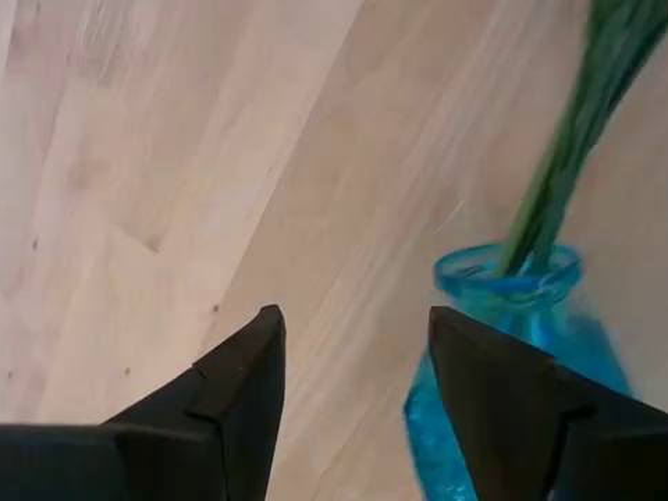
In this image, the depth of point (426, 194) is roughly 19.1 centimeters.
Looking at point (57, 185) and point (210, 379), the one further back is point (57, 185).
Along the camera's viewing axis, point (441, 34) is 17.6 centimeters out.
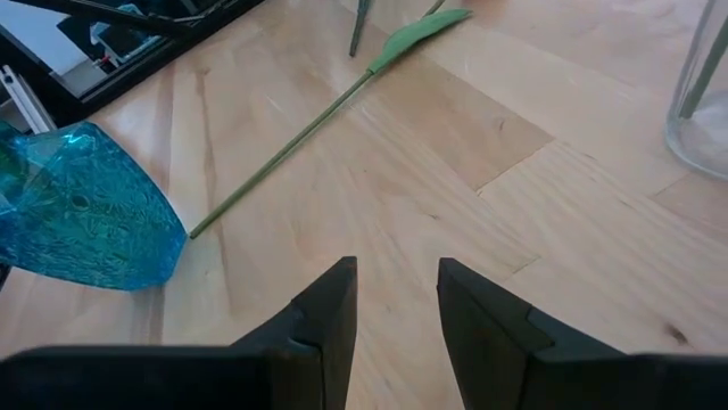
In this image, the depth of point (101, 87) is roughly 58.6 centimeters.
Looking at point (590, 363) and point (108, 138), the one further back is point (108, 138).
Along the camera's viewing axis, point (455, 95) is 23.3 centimeters out.
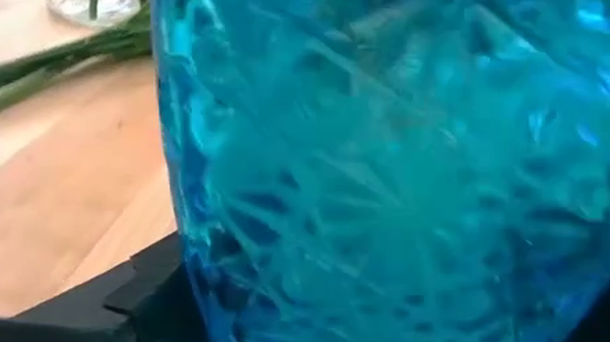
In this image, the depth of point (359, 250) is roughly 6.3 centimeters.
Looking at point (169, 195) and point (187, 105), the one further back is point (169, 195).
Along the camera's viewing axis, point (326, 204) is 6.1 centimeters out.
